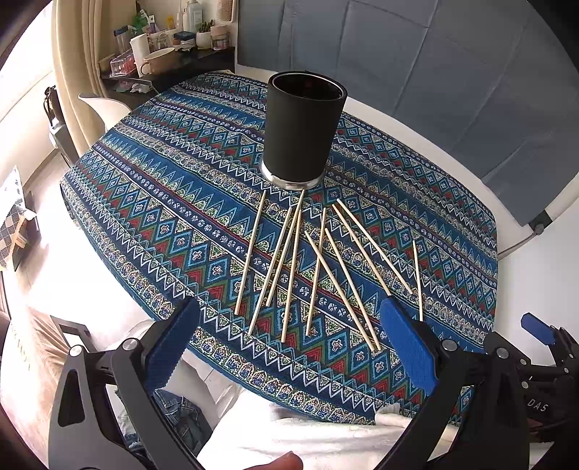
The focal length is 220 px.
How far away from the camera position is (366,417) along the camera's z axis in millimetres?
210

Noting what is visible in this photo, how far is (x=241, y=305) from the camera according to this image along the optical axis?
27.0 centimetres

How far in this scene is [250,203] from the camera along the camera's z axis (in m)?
0.341

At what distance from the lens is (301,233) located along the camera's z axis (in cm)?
33.0

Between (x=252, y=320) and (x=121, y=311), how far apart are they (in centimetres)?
55.6

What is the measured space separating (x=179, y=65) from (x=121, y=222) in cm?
55.0

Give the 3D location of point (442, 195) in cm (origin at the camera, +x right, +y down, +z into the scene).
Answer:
(35.6, -9.4, 42.1)

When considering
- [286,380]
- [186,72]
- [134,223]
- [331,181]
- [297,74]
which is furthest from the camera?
[186,72]

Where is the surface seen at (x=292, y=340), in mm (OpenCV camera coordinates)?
(4, 131, 257)

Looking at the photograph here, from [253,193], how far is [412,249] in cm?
28.3

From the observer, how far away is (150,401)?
4.2 centimetres

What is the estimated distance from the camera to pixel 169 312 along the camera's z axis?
25.0cm

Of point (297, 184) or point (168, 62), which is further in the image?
point (168, 62)

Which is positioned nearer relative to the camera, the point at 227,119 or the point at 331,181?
the point at 331,181

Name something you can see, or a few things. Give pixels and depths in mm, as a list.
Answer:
- white desk (416, 145): 530 mm

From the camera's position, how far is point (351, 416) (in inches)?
8.24

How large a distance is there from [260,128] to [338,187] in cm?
21.0

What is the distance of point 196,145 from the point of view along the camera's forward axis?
39.4cm
